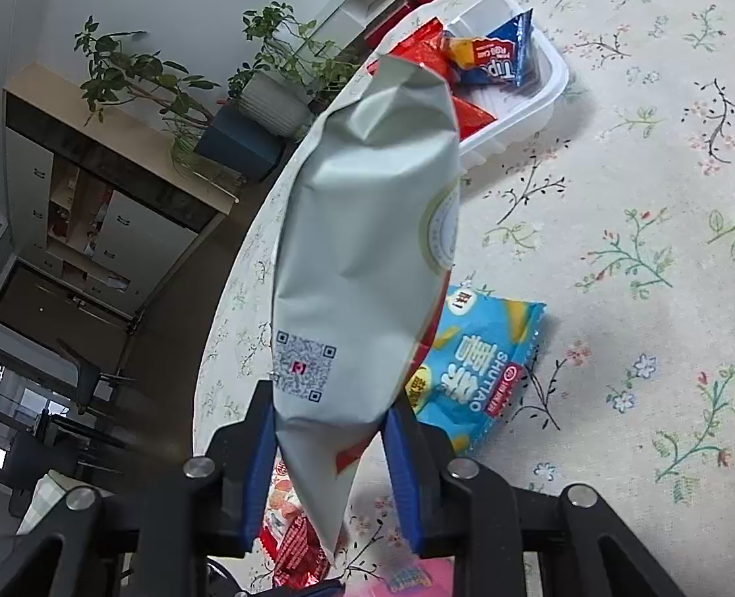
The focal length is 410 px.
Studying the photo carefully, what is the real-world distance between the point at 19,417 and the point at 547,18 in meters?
5.226

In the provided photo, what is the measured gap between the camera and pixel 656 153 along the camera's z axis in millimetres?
145

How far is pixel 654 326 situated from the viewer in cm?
12.4

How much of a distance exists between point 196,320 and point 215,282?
0.969ft

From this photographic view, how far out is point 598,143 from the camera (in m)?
0.175

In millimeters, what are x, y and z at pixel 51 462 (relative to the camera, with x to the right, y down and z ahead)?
(-2354, 1284, 2185)

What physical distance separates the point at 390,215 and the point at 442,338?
92 mm

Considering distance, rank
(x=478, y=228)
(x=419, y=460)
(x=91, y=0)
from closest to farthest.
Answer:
(x=419, y=460) < (x=478, y=228) < (x=91, y=0)

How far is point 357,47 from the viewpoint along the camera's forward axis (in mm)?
1894

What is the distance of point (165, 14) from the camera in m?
1.838

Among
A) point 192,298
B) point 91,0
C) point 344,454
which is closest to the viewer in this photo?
point 344,454

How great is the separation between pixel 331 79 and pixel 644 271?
215.4 centimetres

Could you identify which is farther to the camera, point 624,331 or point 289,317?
point 624,331

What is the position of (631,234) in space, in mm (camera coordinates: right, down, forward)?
(114, -26, 146)

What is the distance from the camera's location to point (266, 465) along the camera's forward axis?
0.285 ft

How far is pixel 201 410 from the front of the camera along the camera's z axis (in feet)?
1.363

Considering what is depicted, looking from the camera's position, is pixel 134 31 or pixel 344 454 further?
pixel 134 31

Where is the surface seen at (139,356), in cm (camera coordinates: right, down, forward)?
(-236.4, 62.5, 371.5)

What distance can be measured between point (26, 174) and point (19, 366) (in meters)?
2.155

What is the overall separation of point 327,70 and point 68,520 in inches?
87.37

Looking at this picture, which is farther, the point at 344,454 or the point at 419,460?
the point at 344,454

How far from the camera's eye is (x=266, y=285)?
0.424 m

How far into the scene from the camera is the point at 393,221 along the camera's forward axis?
91mm
